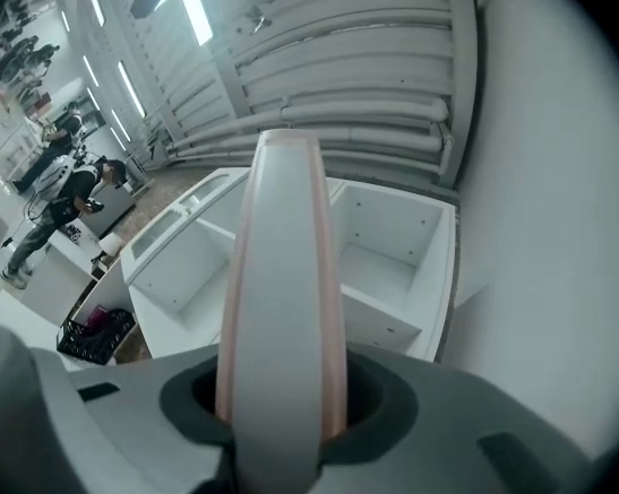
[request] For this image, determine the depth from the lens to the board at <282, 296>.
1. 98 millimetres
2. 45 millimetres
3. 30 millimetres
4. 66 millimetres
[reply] 4. 66 millimetres
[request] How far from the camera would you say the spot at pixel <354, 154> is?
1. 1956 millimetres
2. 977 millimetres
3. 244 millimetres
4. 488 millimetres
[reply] 2. 977 millimetres
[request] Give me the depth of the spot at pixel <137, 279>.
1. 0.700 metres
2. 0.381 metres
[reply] 2. 0.381 metres
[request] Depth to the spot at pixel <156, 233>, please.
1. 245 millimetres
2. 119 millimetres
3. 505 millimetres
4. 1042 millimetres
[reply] 3. 505 millimetres
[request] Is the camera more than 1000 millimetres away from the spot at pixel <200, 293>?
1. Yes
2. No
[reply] 2. No
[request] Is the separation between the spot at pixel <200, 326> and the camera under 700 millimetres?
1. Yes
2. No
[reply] 1. Yes
